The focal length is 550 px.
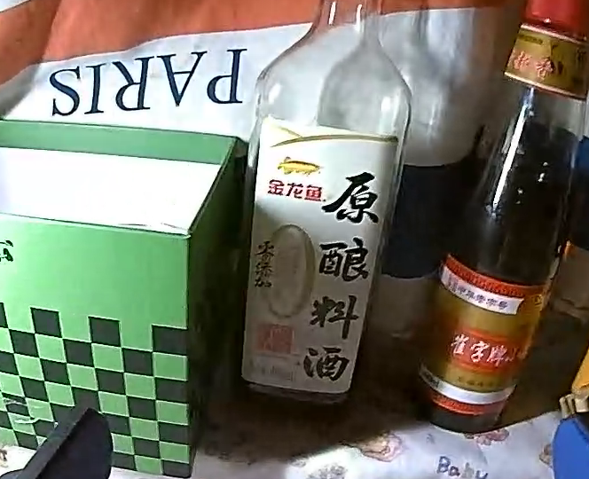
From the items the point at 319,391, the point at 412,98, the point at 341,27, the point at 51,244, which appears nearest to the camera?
the point at 51,244

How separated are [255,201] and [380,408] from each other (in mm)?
146

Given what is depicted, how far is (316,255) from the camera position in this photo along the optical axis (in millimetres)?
250

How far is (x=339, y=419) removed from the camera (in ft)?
0.961

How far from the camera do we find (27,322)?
8.14 inches

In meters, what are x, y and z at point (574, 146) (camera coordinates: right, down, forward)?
(0.136, -0.047, 0.240)

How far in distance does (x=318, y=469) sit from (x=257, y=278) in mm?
106

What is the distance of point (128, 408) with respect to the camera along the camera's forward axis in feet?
0.738

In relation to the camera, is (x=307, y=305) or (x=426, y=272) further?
(x=426, y=272)

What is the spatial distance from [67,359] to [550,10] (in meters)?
0.263

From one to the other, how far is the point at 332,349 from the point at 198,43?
0.192 m

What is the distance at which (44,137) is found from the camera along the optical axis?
311 mm

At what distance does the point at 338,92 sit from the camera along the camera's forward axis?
0.744 feet

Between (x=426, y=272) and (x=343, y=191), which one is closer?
(x=343, y=191)

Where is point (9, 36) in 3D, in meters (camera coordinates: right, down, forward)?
(-0.147, -0.104, 0.239)

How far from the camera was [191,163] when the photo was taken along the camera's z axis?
0.313 meters

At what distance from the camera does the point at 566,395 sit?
315 millimetres

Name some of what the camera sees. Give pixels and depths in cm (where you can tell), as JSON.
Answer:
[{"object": "red-capped dark sauce bottle", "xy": [509, 216], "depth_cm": 24.5}, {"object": "clear cooking wine bottle", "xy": [323, 199]}]
